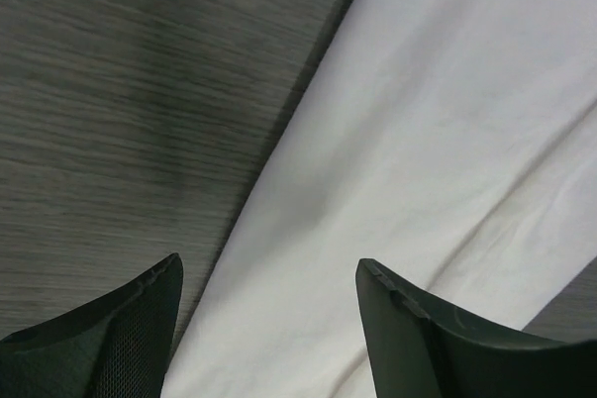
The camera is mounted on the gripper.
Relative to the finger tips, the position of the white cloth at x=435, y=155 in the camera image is higher.
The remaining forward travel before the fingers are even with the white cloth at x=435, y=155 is 58mm.
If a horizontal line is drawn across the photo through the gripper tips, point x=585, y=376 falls below it.
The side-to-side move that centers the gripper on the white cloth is 77mm to the right.
